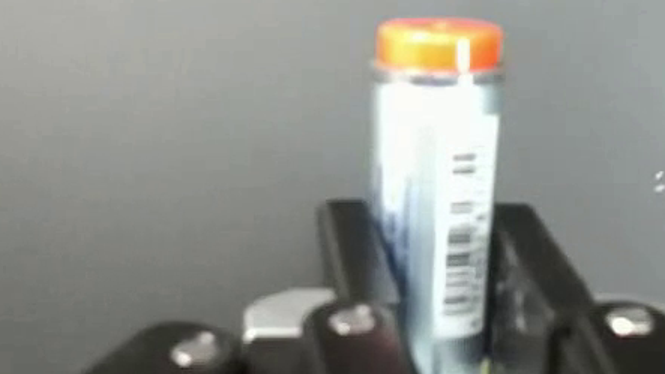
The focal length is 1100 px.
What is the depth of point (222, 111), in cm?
34.9
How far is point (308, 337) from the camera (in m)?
0.126
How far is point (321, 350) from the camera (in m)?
0.122
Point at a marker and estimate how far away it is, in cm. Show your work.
Position in the image: (440, 54)
Edges: (379, 226), (490, 232)
Size in pixels = √((490 − 379)² + (232 − 226)²) = 111 px
True size ≈ 1.6 cm
Distance = focal length × true size ÷ size in pixels = 1100 × 1.6 ÷ 111 = 15.9 cm
